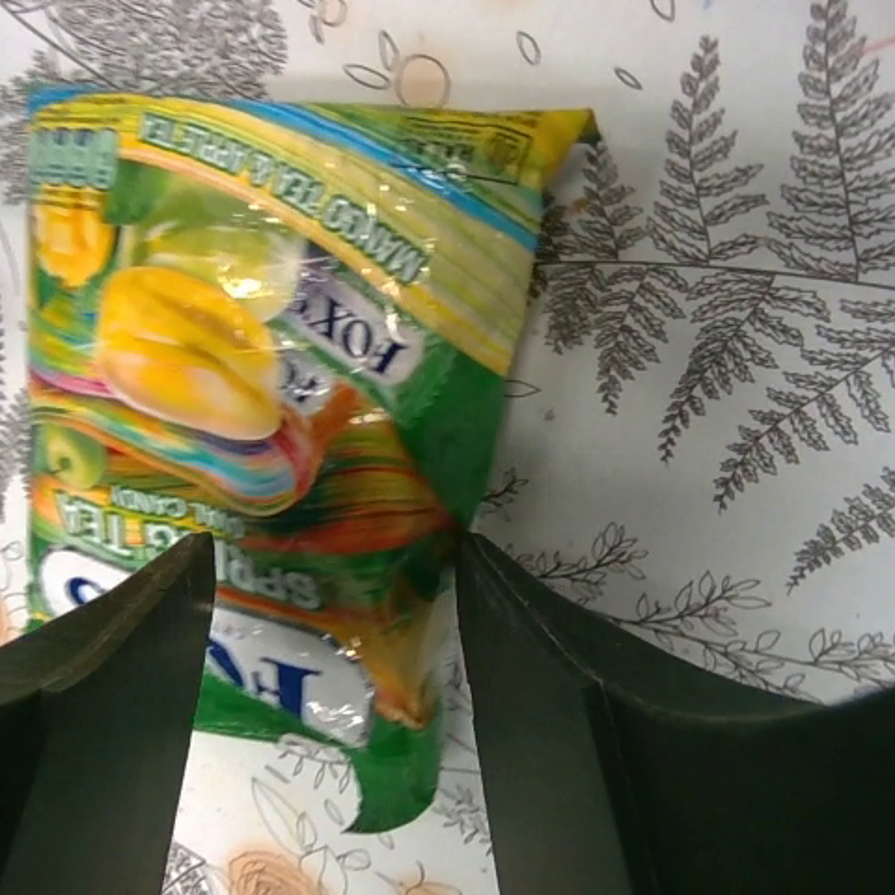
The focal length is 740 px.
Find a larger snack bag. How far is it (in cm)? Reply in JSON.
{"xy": [278, 289], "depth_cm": 13.1}
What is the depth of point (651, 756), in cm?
5.5
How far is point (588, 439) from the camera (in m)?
0.139
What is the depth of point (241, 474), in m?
0.146
